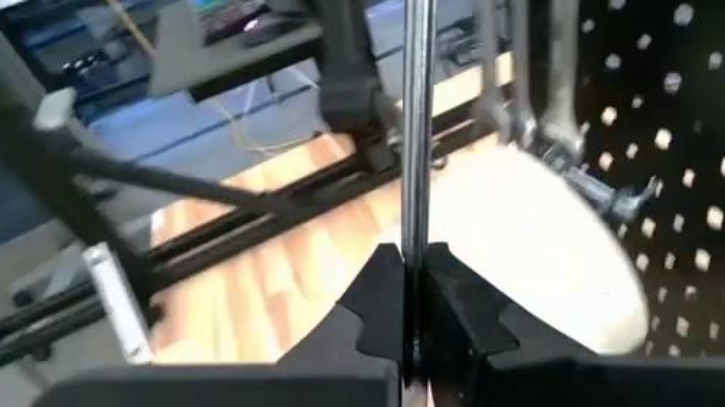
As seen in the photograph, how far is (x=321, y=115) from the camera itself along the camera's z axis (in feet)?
1.928

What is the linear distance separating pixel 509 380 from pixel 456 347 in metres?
0.018

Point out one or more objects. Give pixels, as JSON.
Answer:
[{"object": "metal shaft", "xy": [416, 140]}, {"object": "tape roll", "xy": [573, 255]}]

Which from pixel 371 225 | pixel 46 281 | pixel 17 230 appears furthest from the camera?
pixel 46 281

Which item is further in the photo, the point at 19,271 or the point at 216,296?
the point at 19,271

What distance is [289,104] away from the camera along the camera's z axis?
262.5cm

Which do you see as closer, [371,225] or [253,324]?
[253,324]

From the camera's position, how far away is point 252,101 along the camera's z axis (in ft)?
9.053

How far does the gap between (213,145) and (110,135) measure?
3.036ft

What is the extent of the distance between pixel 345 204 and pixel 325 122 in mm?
125

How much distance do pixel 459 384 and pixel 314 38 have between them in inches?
33.96

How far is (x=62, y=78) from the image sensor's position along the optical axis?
2626 mm

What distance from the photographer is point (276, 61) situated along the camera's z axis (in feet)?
2.852

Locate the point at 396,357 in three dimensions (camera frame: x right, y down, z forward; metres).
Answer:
(0.004, 0.020, 0.061)

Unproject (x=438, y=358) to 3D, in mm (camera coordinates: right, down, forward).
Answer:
(13, 27, 83)

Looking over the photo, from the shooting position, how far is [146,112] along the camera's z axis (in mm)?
3066

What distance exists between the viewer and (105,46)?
262.4 cm

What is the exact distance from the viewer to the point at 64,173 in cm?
50.2
